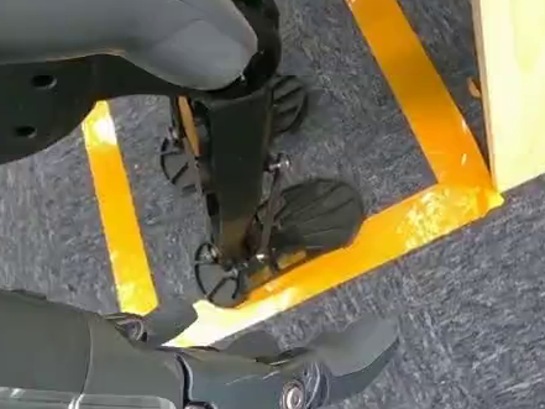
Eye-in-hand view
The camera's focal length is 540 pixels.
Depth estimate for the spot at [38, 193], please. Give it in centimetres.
~92.7 centimetres.
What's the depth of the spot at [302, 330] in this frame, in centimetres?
~68.7 centimetres.
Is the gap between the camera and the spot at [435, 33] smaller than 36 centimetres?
No.
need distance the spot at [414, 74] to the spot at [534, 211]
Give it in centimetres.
~24.4 centimetres.
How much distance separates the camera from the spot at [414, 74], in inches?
~29.2 inches.
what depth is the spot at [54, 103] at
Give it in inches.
~9.8 inches.
